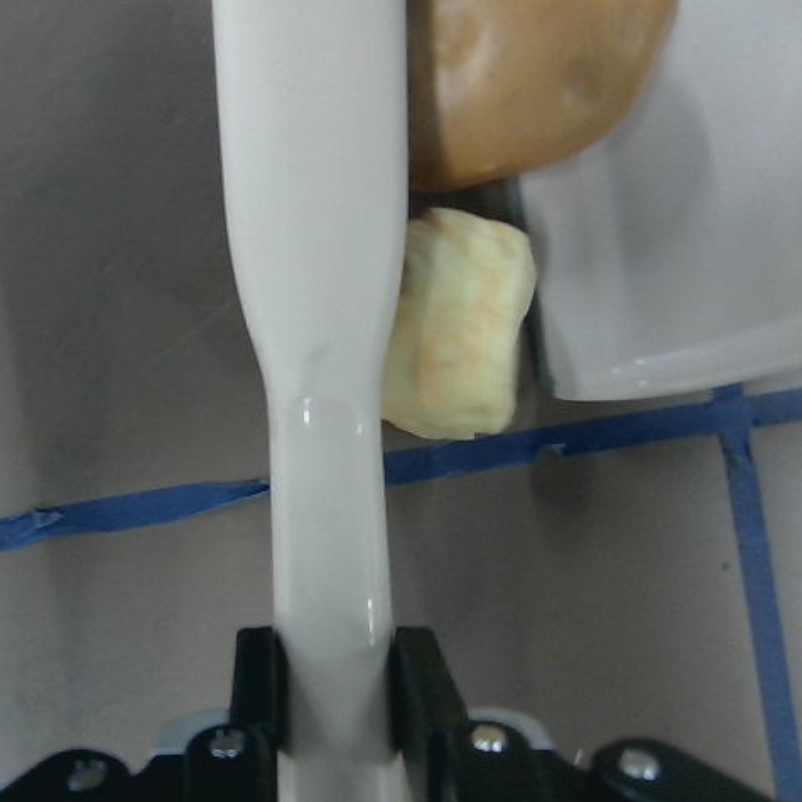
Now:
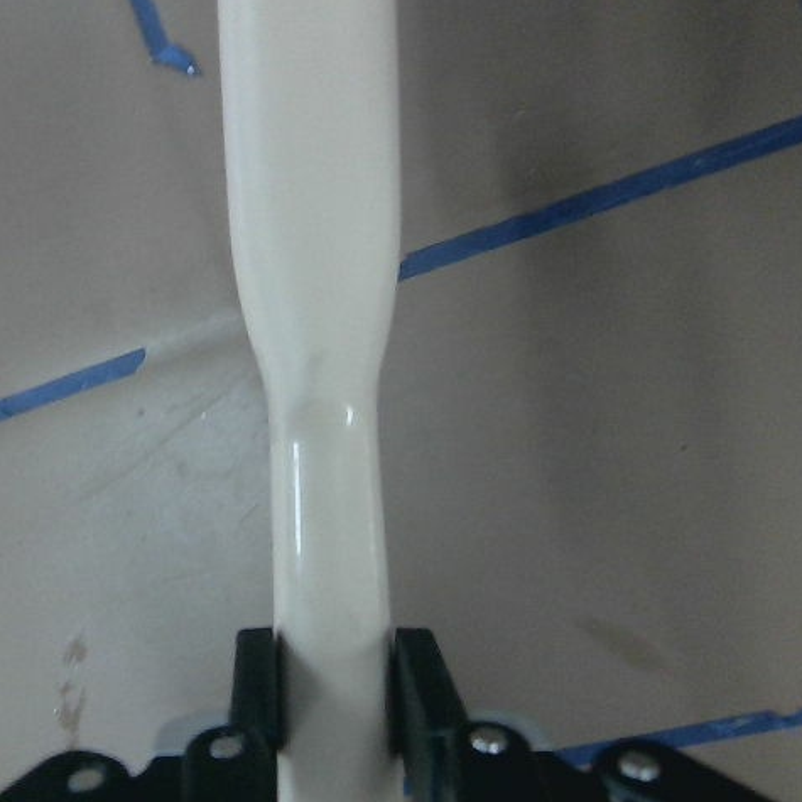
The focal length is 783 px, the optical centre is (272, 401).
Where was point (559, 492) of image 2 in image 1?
out of view
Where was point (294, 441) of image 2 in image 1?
moved
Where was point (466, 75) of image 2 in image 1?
out of view
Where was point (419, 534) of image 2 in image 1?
out of view
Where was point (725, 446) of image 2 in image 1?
out of view
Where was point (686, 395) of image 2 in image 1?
out of view
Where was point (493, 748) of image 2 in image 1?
on the gripper
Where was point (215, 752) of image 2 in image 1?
on the gripper
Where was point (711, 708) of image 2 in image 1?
out of view
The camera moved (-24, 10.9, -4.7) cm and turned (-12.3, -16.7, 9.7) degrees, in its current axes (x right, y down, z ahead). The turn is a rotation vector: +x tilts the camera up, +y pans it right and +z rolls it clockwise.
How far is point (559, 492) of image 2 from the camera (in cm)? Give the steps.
In image 1: out of view, so can't triangulate
Depth ≈ 33.8 cm
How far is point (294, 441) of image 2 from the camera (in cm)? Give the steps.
In image 1: it moved, so can't triangulate
Depth ≈ 15.4 cm
